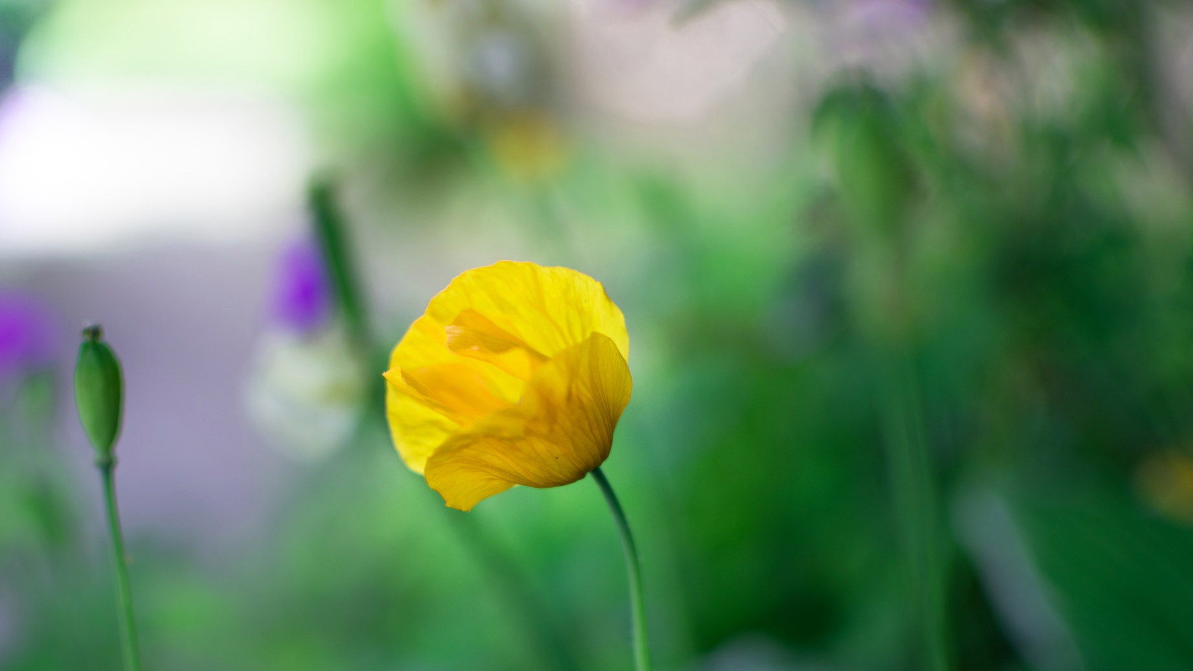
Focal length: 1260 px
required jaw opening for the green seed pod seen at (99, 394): 0.4 inches.
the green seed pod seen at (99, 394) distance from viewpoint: 9.8 inches.
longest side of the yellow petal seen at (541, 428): 1.7 inches.
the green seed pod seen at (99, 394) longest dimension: 1.1 inches.
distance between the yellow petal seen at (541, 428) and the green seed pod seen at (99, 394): 3.5 inches.
